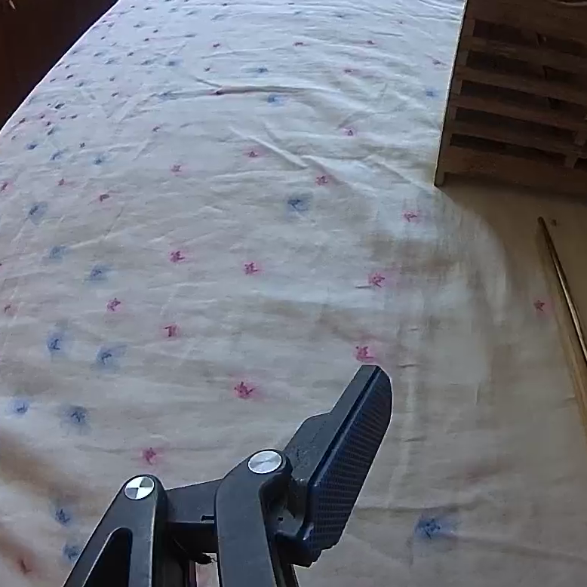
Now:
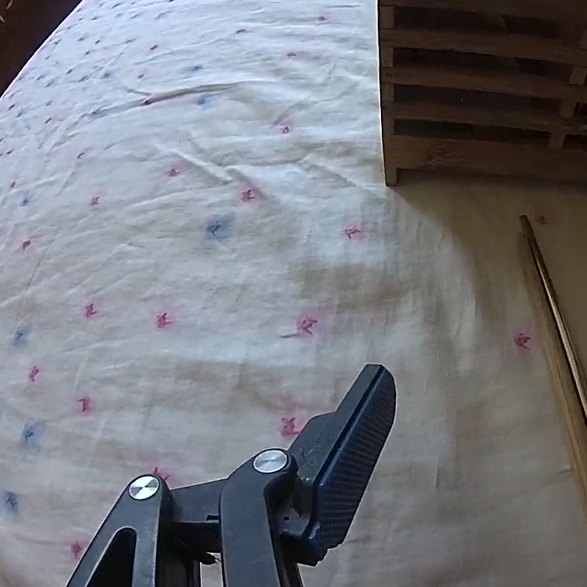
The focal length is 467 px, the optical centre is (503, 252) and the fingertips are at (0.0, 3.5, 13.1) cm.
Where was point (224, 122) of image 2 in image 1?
[295, 120]
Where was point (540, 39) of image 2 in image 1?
[568, 86]
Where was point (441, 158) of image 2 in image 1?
[480, 167]
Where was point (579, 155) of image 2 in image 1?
[585, 175]
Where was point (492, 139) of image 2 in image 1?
[521, 157]
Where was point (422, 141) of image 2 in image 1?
[469, 153]
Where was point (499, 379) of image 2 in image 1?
[523, 330]
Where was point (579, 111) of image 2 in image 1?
out of view
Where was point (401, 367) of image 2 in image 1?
[450, 317]
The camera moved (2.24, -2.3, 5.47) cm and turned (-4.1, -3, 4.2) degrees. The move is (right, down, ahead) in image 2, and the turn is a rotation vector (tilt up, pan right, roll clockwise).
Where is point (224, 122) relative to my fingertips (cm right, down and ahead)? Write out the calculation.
Same point in image 1: (295, 120)
Lens distortion: too large to triangulate
Depth ≈ 19.9 cm
Right of the camera ≈ -14.1 cm
Down from the camera ≈ -6.6 cm
From the fingertips = (right, down, depth) − fingertips = (-14.1, -6.6, 19.9) − (0.0, 3.5, 13.1) = (-14.1, -10.1, 6.8) cm
Would the fingertips close on that exact spot? no
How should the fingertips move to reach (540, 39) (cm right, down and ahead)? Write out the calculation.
Same point in image 1: (568, 86)
Lens distortion: noticeable, but triangulation still works here
With the camera's turn undone = (568, 86) rotated by (4.1, 3, -4.2) degrees = (581, 40)
Shift in x = 581 − 540 = 41 px
Pixels from centre = 581 − 503 = 78 px
Depth = (focal length × move right − pixels from centre × move ahead) ÷ shift = (467 × 2.24 − 78 × 5.47) ÷ 41 = (1046.08 − 426.66) ÷ 41 = 619.42 ÷ 41 = 15.1 cm
Right of the camera ≈ 1.3 cm
Down from the camera ≈ -7.5 cm
From the fingertips = (right, down, depth) − fingertips = (1.3, -7.5, 15.1) − (0.0, 3.5, 13.1) = (1.3, -11.0, 2.0) cm
Would the fingertips close on that exact spot? no
